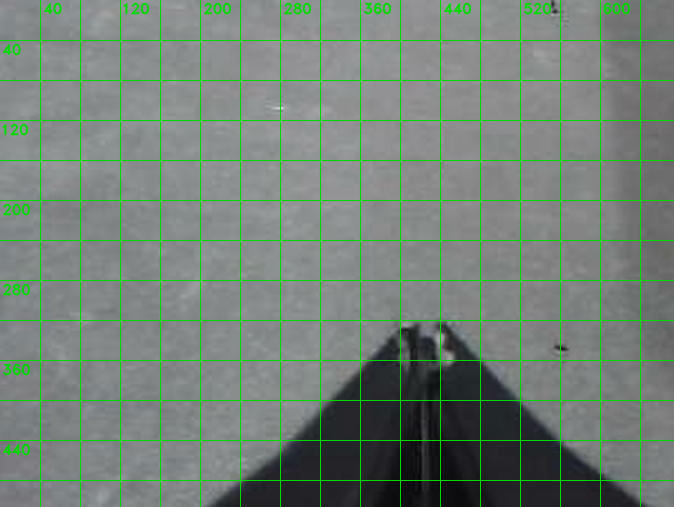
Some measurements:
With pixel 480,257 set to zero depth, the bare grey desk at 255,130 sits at 6 centimeters.
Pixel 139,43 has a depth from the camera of 46 centimeters.
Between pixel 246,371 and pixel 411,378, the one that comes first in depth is pixel 411,378.
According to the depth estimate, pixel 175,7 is 49 centimeters from the camera.
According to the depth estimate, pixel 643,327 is 32 centimeters from the camera.
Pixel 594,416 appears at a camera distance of 29 centimeters.
